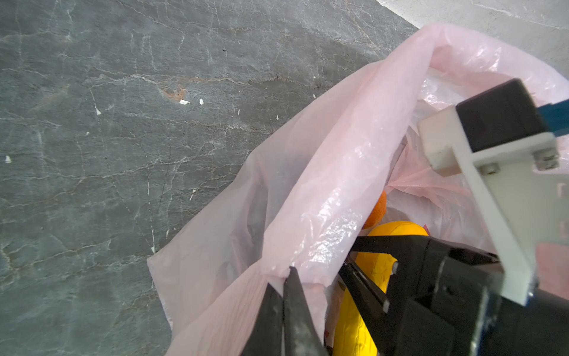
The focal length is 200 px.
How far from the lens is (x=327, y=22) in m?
0.271

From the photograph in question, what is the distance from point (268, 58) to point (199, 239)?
0.600ft

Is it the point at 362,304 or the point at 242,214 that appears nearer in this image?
the point at 362,304

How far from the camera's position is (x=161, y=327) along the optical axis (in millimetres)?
132

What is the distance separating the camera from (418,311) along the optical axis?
8.1cm

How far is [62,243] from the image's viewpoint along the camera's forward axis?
124 millimetres

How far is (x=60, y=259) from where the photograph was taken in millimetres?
122

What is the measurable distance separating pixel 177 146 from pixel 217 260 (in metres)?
0.090

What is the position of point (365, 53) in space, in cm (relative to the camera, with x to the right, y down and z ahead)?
(11.8, -15.7, 28.9)

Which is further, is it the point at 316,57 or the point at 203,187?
the point at 316,57

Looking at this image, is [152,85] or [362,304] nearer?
[362,304]

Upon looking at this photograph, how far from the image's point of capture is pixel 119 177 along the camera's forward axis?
0.469 ft

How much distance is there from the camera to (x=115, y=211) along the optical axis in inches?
5.41

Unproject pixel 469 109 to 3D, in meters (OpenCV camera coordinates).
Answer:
(0.096, -0.029, 0.102)

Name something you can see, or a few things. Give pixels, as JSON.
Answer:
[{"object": "bag", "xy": [323, 184]}]

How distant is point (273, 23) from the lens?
0.765 feet

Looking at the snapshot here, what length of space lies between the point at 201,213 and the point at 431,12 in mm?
509

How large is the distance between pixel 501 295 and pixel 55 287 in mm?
221
